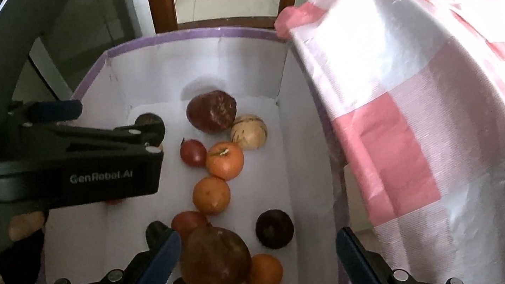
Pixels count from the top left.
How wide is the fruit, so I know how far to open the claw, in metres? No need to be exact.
Probably around 0.04 m.
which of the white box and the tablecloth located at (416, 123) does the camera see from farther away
My answer is the white box.
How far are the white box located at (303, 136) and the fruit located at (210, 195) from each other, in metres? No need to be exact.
Approximately 0.12 m.
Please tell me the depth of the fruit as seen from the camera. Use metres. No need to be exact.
Roughly 0.22 m from the viewpoint.
